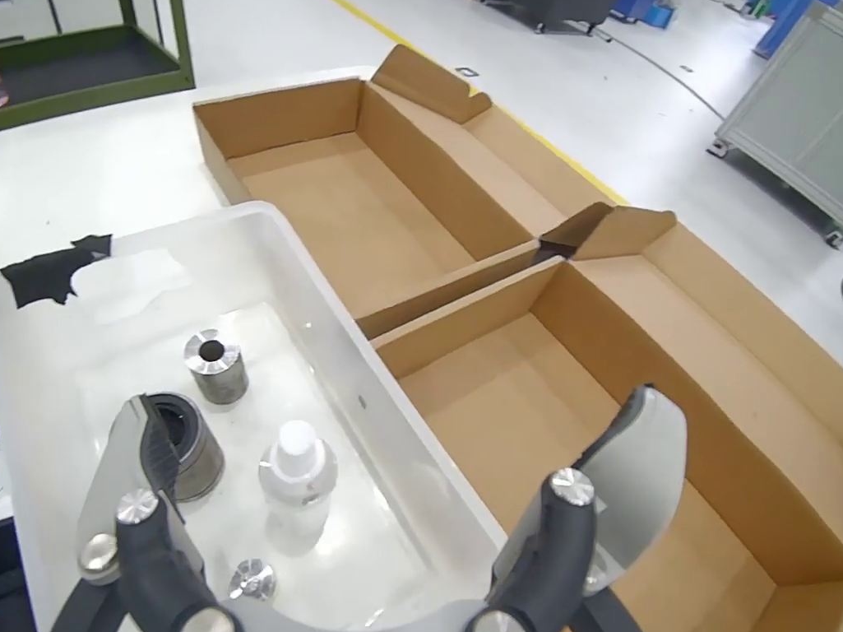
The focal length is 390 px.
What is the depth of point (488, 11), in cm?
275.4
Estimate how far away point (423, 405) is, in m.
0.328
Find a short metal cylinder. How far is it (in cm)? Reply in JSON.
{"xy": [215, 363], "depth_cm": 27.2}
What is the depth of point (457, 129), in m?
0.539
